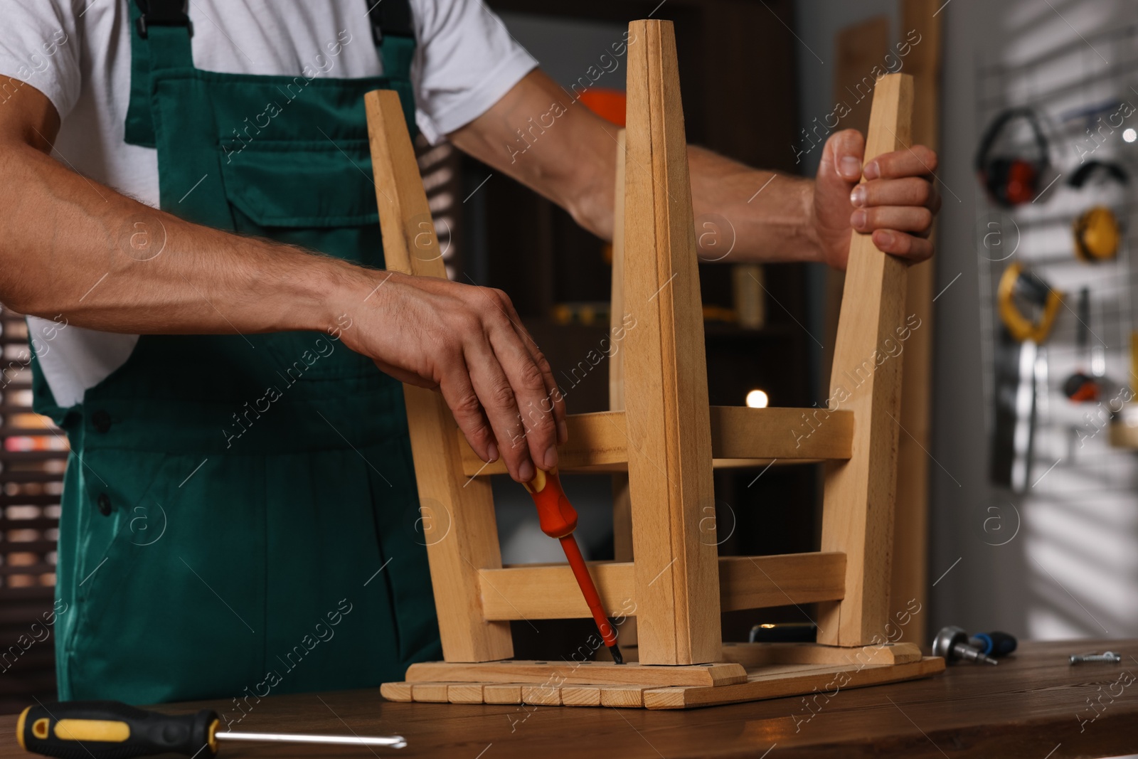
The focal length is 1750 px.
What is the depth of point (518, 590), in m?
1.17
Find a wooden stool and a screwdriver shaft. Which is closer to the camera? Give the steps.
Wooden stool: at (668, 459), depth ≈ 108.3 cm
Screwdriver shaft: at (316, 738), depth ≈ 95.0 cm
Comparison: 95.0 < 108.3
Closer to the camera: screwdriver shaft
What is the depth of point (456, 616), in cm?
118.6
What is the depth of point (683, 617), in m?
1.08
